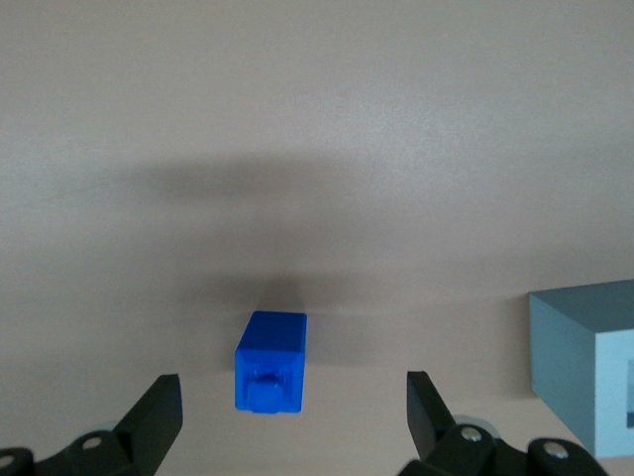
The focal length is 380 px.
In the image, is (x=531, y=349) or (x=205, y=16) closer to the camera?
(x=205, y=16)

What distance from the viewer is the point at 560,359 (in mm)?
279

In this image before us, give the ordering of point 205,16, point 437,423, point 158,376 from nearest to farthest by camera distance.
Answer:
point 437,423
point 205,16
point 158,376

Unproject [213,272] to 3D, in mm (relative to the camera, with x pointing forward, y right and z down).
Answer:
(312, -88, 27)

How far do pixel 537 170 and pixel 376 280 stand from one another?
0.152 m

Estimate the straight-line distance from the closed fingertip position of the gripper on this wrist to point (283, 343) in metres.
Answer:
0.113

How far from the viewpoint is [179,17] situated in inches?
10.93

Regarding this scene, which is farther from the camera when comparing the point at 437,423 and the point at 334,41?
the point at 334,41

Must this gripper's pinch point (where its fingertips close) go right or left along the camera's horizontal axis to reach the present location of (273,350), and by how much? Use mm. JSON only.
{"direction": "left", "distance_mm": 22}

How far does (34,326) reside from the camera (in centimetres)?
32.1

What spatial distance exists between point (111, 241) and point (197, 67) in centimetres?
15.3

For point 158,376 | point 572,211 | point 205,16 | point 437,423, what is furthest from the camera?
point 158,376

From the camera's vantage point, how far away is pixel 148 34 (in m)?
0.279

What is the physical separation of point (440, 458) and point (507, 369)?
28.1 cm

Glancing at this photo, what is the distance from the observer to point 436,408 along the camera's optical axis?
110 mm

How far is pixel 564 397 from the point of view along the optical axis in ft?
0.918

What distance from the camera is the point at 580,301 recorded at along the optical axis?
0.285 meters

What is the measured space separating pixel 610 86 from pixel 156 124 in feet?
1.136

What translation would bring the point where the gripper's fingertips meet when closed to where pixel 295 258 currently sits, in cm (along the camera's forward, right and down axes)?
(15.5, -1.1, -3.7)

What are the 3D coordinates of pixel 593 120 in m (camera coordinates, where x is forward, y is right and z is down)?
(0.290, 0.209, -0.091)

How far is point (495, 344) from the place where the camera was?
323 millimetres

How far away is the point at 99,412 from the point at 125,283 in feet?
0.406

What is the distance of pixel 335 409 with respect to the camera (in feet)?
1.096

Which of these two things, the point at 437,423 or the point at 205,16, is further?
the point at 205,16

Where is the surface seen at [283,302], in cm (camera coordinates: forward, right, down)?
(31.7, -3.1, 5.3)

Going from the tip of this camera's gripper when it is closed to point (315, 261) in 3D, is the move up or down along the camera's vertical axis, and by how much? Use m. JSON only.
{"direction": "up", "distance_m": 0.035}

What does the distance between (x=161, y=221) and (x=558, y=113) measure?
32.0 centimetres
